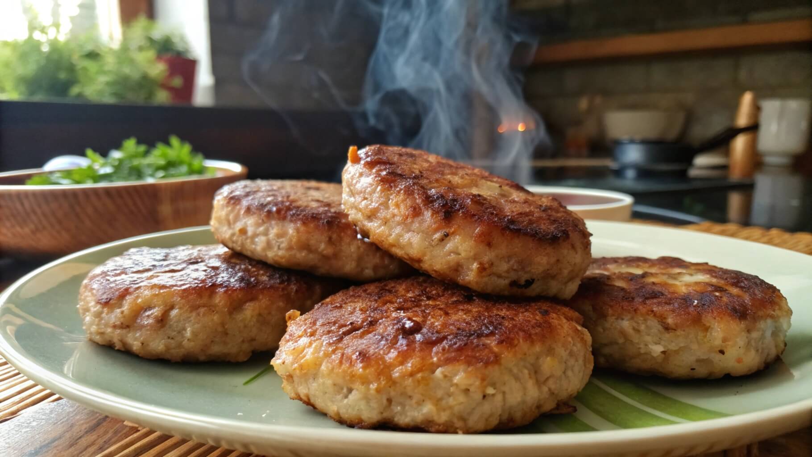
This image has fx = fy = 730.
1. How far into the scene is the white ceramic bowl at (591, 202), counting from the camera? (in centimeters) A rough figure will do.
38 centimeters
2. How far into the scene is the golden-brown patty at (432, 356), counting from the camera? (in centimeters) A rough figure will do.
17 centimeters
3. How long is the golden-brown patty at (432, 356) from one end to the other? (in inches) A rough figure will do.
3 inches
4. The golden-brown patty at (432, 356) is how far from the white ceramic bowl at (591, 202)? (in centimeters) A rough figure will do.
24 centimeters
